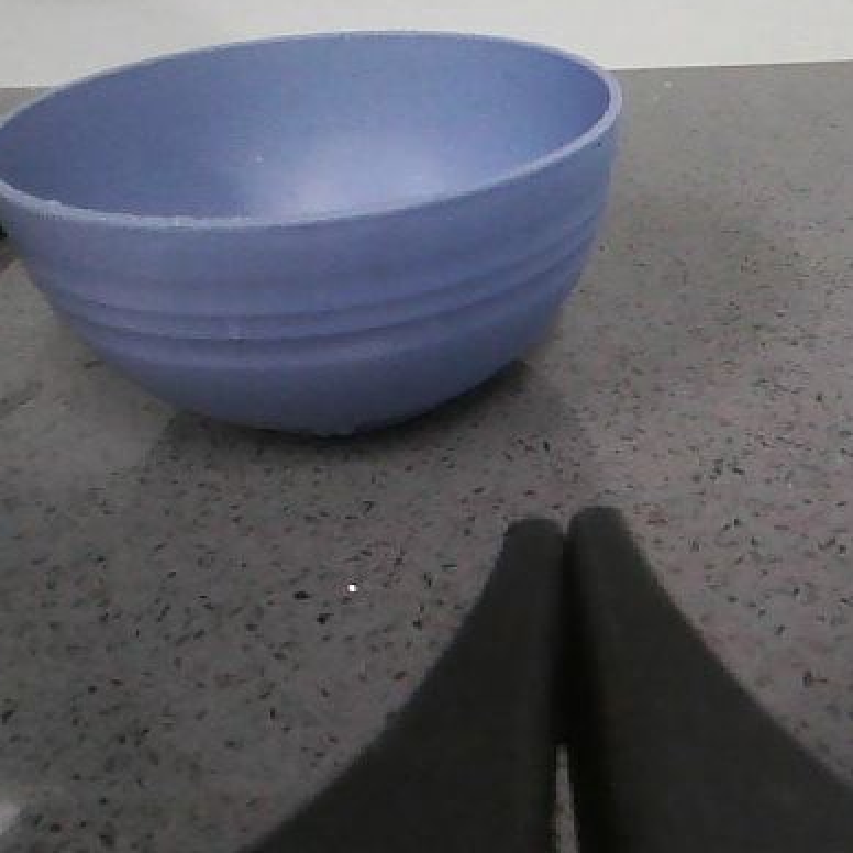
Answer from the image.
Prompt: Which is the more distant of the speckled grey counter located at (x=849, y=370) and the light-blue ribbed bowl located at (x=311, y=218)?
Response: The speckled grey counter is further.

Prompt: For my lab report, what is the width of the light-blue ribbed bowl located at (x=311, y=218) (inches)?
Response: About 4.8 inches.

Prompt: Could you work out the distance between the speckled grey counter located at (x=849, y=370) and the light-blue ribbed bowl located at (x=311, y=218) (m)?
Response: Straight line: 0.154 metres.

